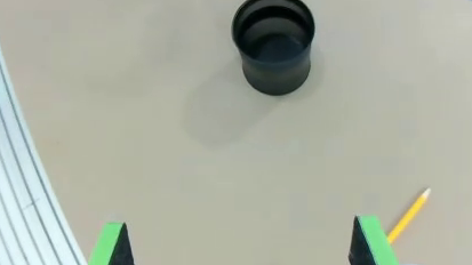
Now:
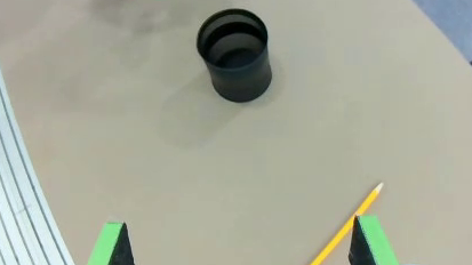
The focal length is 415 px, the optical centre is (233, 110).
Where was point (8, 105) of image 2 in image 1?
[11, 89]
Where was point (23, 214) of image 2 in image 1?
[31, 209]
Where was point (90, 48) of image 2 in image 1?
[103, 30]
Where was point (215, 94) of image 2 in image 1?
[247, 85]
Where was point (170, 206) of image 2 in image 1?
[199, 211]
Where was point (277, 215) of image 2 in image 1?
[317, 222]
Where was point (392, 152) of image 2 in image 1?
[440, 153]
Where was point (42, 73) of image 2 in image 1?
[49, 58]
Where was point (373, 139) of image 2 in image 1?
[420, 139]
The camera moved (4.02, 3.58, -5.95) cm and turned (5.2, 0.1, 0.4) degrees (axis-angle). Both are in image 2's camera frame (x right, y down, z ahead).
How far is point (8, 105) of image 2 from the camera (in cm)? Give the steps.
In image 1: (11, 89)
Lens distortion: too large to triangulate
Depth ≈ 74.9 cm
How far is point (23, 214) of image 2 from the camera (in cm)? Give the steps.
In image 1: (31, 209)
Lens distortion: too large to triangulate
Depth ≈ 66.9 cm
